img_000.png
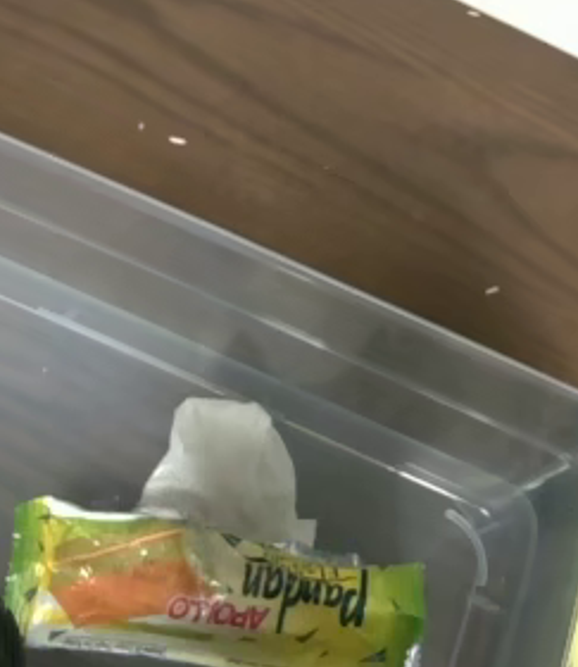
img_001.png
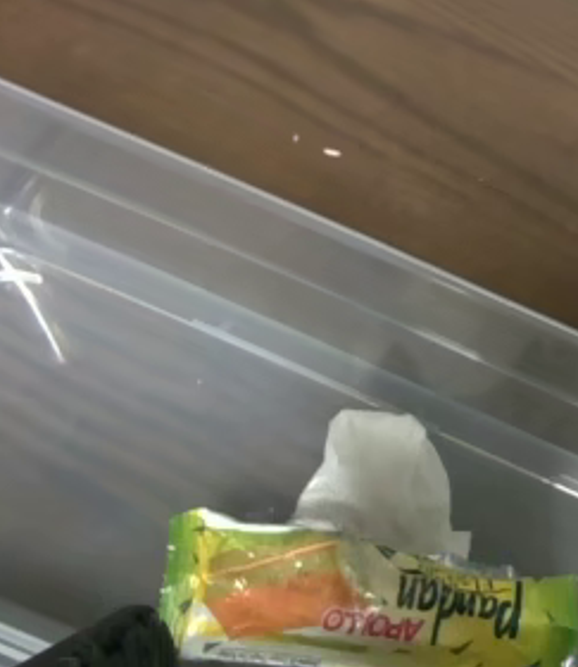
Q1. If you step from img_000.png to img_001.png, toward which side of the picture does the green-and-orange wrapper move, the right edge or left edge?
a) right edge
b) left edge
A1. a) right edge

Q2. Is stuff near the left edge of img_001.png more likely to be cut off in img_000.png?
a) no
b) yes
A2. b) yes

